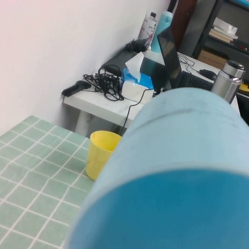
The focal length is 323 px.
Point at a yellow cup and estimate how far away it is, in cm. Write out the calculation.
Position in the image: (102, 151)
Edge pixels: (85, 169), (109, 131)
Size in pixels = √((109 − 85)² + (169 − 131)²) = 45 px
True size ≈ 9.1 cm
Distance from the camera = focal length × true size / size in pixels = 323 × 9.1 / 45 = 65.3 cm
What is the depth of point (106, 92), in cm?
109.5
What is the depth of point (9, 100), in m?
0.655
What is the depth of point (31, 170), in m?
0.612
